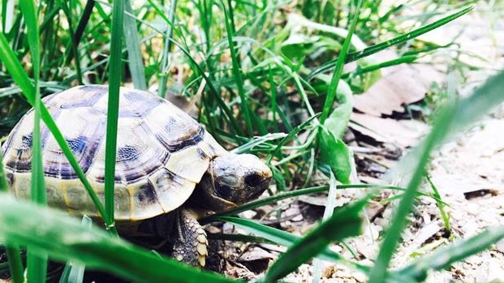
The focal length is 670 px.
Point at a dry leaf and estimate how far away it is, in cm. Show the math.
Location: (397, 89)
Endpoints: (355, 109), (437, 70)
Size in the image = √((437 - 355)² + (109 - 70)²) = 91 px
True size ≈ 5.6 cm
Depth = focal length · true size / size in the image = 670 · 5.6 / 91 = 41.2 cm
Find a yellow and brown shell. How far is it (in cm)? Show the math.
Location: (140, 153)
Endpoints: (2, 148), (221, 153)
Size in the image = √((221 - 2)² + (153 - 148)²) = 219 px
True size ≈ 9.9 cm
Depth = focal length · true size / size in the image = 670 · 9.9 / 219 = 30.3 cm
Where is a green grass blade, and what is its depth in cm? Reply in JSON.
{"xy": [114, 105], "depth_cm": 22.6}
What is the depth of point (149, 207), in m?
0.294
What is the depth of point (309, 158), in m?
0.345
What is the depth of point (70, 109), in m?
0.306
